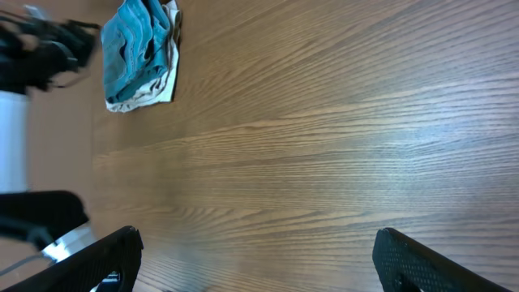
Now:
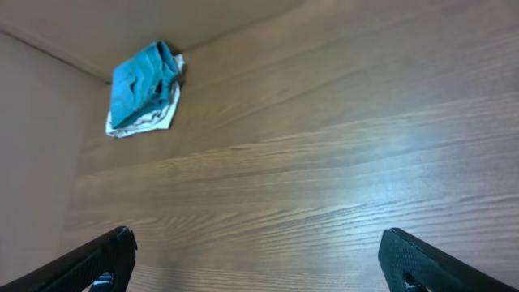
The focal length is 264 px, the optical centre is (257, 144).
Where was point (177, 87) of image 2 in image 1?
[173, 46]
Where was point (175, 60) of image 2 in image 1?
[166, 10]
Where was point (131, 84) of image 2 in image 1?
[121, 49]
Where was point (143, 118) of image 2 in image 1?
[142, 91]
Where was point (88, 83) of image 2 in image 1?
hidden
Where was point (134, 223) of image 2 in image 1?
[152, 210]
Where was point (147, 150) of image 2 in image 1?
[153, 127]
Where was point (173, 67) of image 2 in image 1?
[164, 21]
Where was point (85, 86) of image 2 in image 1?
hidden
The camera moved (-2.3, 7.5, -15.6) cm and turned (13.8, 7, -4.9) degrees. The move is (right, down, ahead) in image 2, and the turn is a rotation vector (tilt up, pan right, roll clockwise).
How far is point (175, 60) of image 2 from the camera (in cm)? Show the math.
Match in image 1: (166, 10)
Lens distortion: small
Without the rotation = (166, 10) rotated by (-13.8, -7, 4.9) degrees = (147, 70)
Shift in x = 147 - 175 = -28 px
Pixels from centre = 147 - 257 = -110 px
Depth = (focal length · move right - pixels from centre · move ahead) / shift = (264 · (-2.3) - (-110) · (-15.6)) / (-28) = (-607.2 - 1716) / (-28) = -2323.2 / (-28) = 83.0 cm
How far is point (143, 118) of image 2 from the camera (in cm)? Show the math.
Match in image 1: (142, 91)
Lens distortion: small
Without the rotation = (142, 91) rotated by (-13.8, -7, 4.9) degrees = (107, 143)
Shift in x = 107 - 143 = -36 px
Pixels from centre = 107 - 257 = -150 px
Depth = (focal length · move right - pixels from centre · move ahead) / shift = (264 · (-2.3) - (-150) · (-15.6)) / (-36) = (-607.2 - 2340) / (-36) = -2947.2 / (-36) = 81.9 cm
